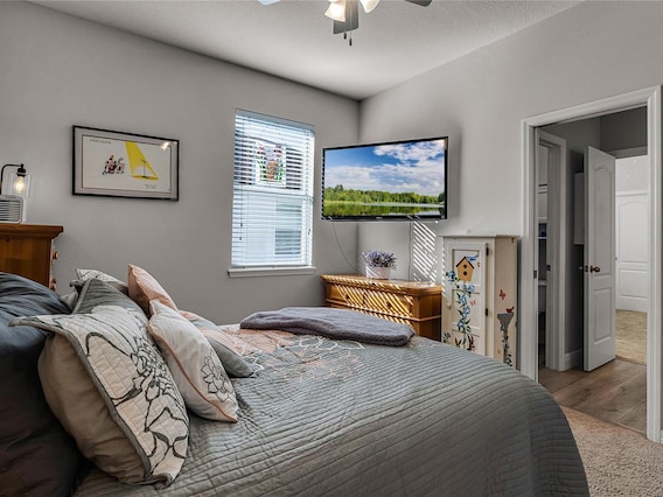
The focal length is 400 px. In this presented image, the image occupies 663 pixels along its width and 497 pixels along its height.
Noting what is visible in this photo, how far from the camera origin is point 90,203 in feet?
10.0

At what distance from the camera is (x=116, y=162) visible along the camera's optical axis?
3.13m

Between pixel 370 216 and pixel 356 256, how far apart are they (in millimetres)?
907

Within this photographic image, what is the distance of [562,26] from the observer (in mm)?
2773

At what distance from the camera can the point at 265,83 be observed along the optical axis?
390cm

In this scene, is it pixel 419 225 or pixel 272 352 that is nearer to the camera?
pixel 272 352

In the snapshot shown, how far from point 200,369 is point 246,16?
2707 millimetres

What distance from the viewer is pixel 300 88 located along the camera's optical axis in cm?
414

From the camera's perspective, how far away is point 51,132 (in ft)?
9.53

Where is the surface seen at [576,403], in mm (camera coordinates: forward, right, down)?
(2901, 1843, 1165)

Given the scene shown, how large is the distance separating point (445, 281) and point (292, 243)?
168cm

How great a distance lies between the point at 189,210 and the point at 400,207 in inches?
74.4

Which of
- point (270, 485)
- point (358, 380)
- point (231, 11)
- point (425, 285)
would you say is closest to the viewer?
point (270, 485)

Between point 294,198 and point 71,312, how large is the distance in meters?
2.99

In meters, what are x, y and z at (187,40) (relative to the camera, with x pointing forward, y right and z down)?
(3.27, -1.17, -1.70)

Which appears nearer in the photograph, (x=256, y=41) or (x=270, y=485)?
(x=270, y=485)

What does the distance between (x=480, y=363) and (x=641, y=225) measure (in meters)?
6.56

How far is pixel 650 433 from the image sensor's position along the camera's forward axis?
231cm

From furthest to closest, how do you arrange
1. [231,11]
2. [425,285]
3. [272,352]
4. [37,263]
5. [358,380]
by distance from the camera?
[425,285]
[231,11]
[37,263]
[272,352]
[358,380]

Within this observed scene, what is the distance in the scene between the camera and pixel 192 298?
11.4 feet

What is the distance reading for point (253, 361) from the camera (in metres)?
1.64

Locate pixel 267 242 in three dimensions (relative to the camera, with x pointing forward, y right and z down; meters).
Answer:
(3.99, -0.63, -0.06)
